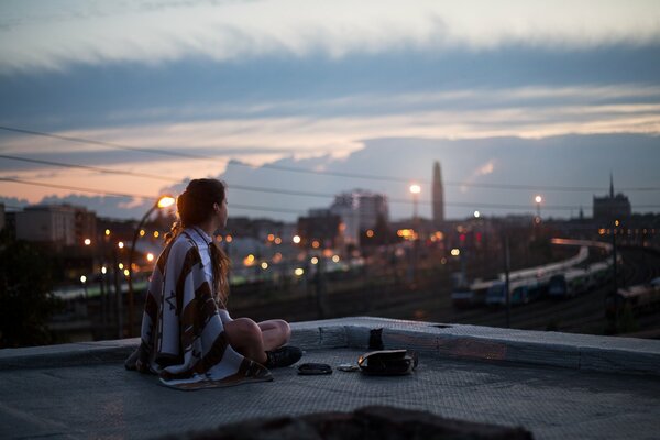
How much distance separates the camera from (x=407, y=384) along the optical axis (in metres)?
5.76

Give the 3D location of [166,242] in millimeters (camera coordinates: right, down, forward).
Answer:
(-1149, 159, 6398)

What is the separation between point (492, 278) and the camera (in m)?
58.8

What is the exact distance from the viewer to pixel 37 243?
127 feet

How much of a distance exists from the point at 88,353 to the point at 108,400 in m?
1.61

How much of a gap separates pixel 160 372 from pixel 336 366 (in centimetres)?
133

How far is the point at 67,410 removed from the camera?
16.3 ft

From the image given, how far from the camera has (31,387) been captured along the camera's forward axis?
19.0 ft

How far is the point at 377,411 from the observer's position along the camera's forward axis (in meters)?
3.02

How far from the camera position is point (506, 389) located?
5.50 m

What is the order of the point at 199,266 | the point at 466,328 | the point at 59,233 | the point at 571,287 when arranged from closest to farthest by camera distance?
the point at 199,266, the point at 466,328, the point at 59,233, the point at 571,287

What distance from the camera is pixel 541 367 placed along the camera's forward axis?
636cm

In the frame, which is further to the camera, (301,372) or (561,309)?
(561,309)

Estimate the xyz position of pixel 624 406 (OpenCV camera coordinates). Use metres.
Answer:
(1.58, 1.00, 4.89)

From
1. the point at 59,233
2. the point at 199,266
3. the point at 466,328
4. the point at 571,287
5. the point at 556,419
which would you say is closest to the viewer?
the point at 556,419

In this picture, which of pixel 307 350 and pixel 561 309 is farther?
pixel 561 309

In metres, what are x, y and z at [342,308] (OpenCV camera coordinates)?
(0.71, 4.96, 50.91)

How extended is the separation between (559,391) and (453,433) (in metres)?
2.87

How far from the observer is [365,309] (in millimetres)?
46906

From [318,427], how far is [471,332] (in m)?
4.53

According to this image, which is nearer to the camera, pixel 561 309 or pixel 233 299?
pixel 561 309

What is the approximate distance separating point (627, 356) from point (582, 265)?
170 feet

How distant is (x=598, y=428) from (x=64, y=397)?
307 centimetres
